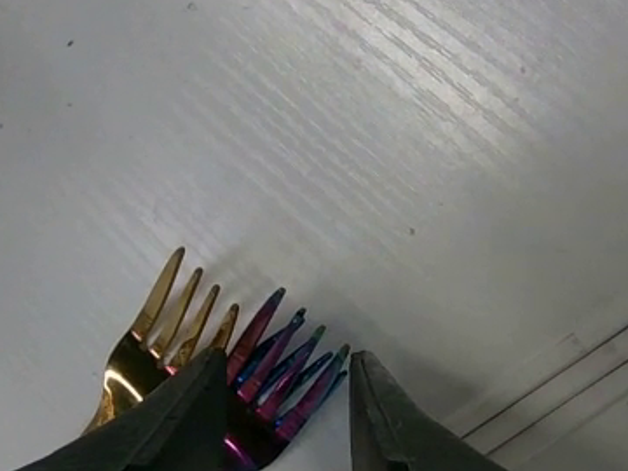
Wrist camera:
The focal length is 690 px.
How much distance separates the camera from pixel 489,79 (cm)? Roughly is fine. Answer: The depth is 15 cm.
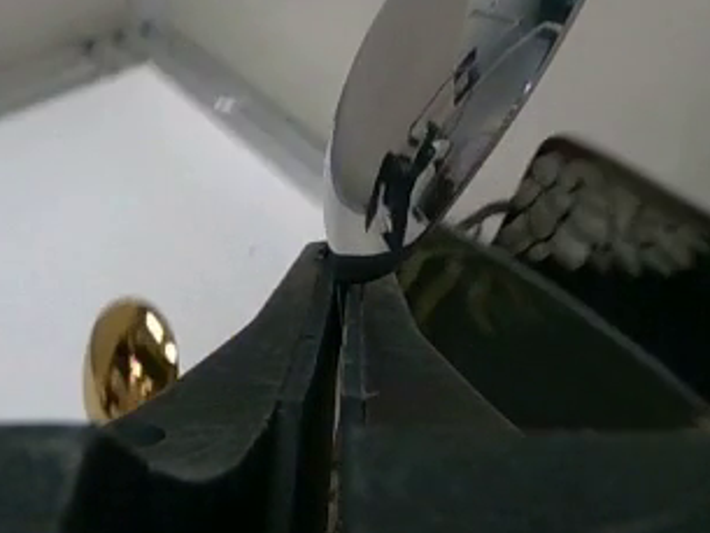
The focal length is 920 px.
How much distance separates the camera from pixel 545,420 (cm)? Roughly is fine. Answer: The depth is 33 cm.
